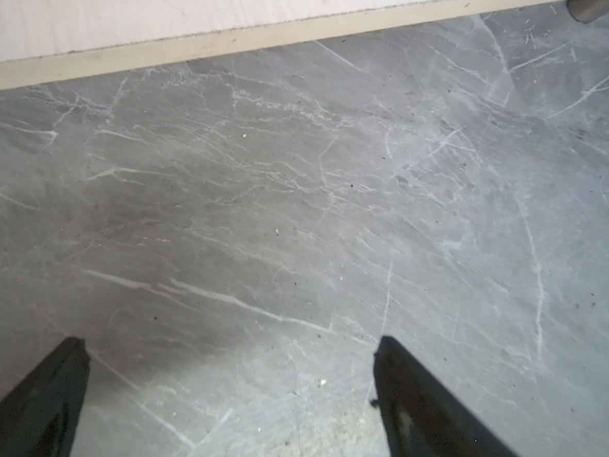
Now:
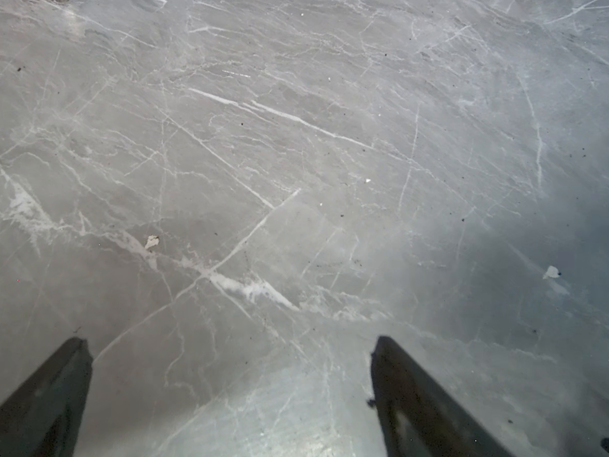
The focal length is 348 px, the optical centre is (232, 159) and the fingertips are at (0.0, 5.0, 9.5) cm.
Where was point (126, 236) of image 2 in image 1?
out of view
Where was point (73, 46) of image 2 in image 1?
out of view
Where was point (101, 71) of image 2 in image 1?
out of view
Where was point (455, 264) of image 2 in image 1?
out of view
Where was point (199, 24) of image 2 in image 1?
[102, 166]
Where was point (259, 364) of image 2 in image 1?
out of view
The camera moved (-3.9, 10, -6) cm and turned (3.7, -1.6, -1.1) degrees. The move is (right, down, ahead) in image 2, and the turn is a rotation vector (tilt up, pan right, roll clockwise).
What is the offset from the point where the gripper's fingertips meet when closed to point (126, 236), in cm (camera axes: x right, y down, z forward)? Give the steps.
Match in image 1: out of view, so can't triangulate
Depth by eye ≈ 18.7 cm
Right of the camera ≈ -5.7 cm
Down from the camera ≈ 3.9 cm
From the fingertips = (right, down, depth) − fingertips = (-5.7, 3.9, 18.7) − (0.0, 5.0, 9.5) = (-5.7, -1.1, 9.2) cm
Between the fingers? no
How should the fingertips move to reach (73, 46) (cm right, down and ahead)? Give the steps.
Match in image 1: out of view, so can't triangulate
Depth by eye ≈ 21.8 cm
Right of the camera ≈ -10.0 cm
Down from the camera ≈ -6.6 cm
From the fingertips = (right, down, depth) − fingertips = (-10.0, -6.6, 21.8) − (0.0, 5.0, 9.5) = (-10.0, -11.6, 12.3) cm
Between the fingers? no
